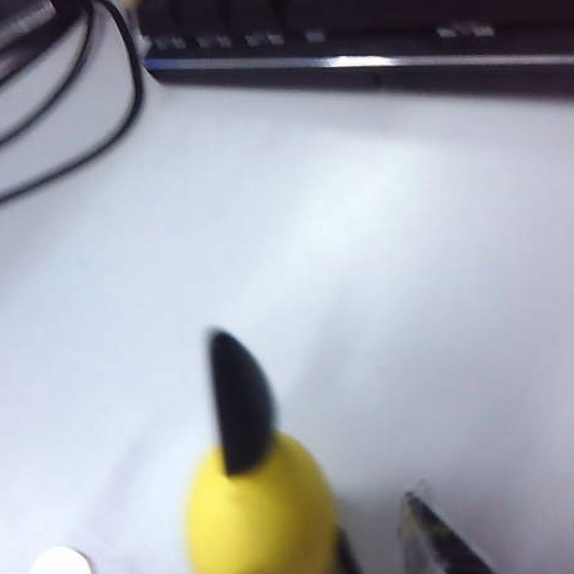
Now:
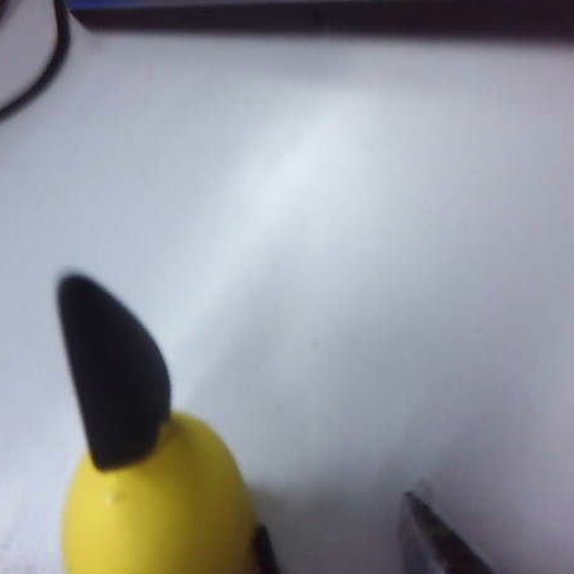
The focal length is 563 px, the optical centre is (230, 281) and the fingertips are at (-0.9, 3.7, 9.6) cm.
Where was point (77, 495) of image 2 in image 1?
[197, 497]
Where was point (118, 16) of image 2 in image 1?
[191, 74]
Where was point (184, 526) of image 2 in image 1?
[289, 524]
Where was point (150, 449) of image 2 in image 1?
[263, 461]
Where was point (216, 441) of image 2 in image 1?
[308, 456]
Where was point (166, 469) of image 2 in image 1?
[272, 478]
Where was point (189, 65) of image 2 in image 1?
[257, 118]
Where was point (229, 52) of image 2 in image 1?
[293, 107]
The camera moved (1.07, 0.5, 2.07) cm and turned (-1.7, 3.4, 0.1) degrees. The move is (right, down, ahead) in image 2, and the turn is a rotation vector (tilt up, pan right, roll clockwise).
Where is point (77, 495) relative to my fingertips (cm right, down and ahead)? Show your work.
Match in image 1: (197, 497)
Lens distortion: small
Without the rotation = (197, 497) rotated by (1.7, -3.4, -0.1) degrees = (164, 479)
Shift in x = 164 - 77 = 87 px
Pixels from centre = 164 - 230 = -66 px
Depth = (focal length * move right - pixels from centre * move ahead) / shift = (563 * 1.07 - (-66) * 2.07) / 87 = (602.41 - (-136.62)) / 87 = 739.03 / 87 = 8.5 cm
Right of the camera = (x - centre x) * depth / focal length = (77 - 230) * 8.5 / 563 = -2.3 cm
Down from the camera = (y - centre y) * depth / focal length = (495 - 281) * 8.5 / 563 = 3.2 cm
Offset = (right, down, depth) - fingertips = (-2.3, 3.2, 8.5) - (-0.9, 3.7, 9.6) = (-1.4, -0.5, -1.1) cm
Between the fingers? yes
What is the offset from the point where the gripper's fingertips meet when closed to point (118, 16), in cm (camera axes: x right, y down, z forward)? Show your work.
Match in image 1: (191, 74)
Lens distortion: small
Without the rotation = (191, 74) rotated by (1.7, -3.4, -0.1) degrees = (156, 54)
Shift in x = 156 - 118 = 38 px
Pixels from centre = 156 - 230 = -74 px
Depth = (focal length * move right - pixels from centre * move ahead) / shift = (563 * 1.07 - (-74) * 2.07) / 38 = (602.41 - (-153.18)) / 38 = 755.59 / 38 = 19.9 cm
Right of the camera = (x - centre x) * depth / focal length = (118 - 230) * 19.9 / 563 = -4.0 cm
Down from the camera = (y - centre y) * depth / focal length = (16 - 281) * 19.9 / 563 = -9.4 cm
Offset = (right, down, depth) - fingertips = (-4.0, -9.4, 19.9) - (-0.9, 3.7, 9.6) = (-3.1, -13.1, 10.3) cm
Between the fingers? no
